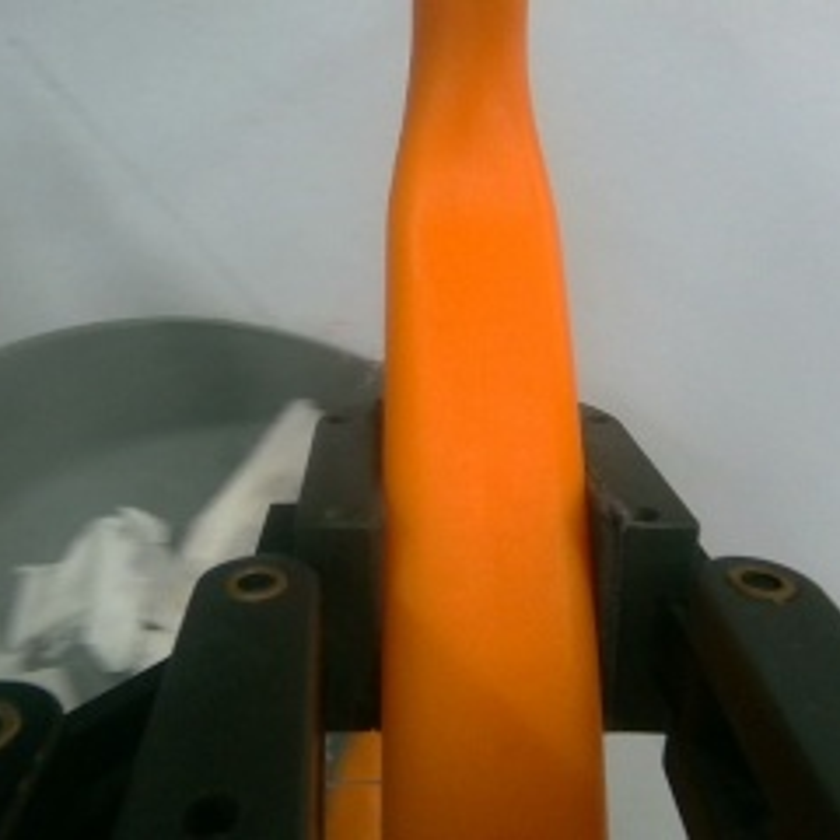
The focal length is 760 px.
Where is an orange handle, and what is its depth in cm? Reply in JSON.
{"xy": [491, 708], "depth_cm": 7.5}
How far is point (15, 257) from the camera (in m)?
0.264
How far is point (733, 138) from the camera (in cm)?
28.3
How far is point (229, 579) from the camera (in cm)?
7.2
